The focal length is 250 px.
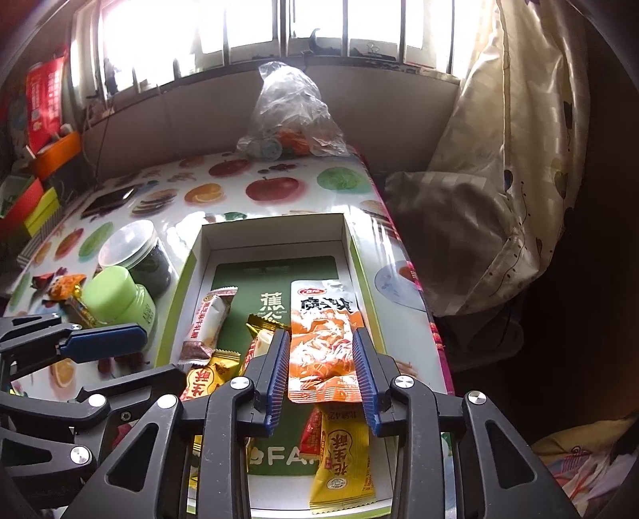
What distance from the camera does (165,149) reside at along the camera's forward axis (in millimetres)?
518

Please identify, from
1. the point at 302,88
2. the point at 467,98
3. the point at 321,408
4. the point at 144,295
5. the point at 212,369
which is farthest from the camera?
the point at 467,98

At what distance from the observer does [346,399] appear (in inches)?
4.53

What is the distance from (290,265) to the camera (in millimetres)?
236

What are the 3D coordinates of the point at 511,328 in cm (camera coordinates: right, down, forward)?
(49.4, 14.5, 47.2)

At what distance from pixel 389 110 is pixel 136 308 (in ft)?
2.064

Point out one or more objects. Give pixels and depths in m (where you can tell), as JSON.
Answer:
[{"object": "clear jar", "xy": [132, 248]}, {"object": "green-capped jar", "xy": [116, 296], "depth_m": 0.137}, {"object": "open box", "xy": [197, 274], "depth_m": 0.211}, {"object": "yellow packet", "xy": [342, 463], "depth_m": 0.101}, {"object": "curtain", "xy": [499, 160]}, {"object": "orange packet", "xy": [322, 347], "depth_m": 0.148}]

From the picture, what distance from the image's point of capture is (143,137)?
0.479 meters

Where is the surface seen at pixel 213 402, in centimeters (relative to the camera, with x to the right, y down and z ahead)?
(-3.4, 4.2, 6.6)

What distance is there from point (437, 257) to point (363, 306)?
38.5 centimetres

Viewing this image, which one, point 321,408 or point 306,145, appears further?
point 306,145

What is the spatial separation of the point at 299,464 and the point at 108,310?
171 mm

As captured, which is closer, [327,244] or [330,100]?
[327,244]

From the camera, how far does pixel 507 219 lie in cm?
38.7

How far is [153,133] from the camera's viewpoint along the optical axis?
0.480 meters

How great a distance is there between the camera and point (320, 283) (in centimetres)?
21.7

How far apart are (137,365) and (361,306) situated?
0.662ft

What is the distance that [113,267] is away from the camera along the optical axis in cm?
15.5
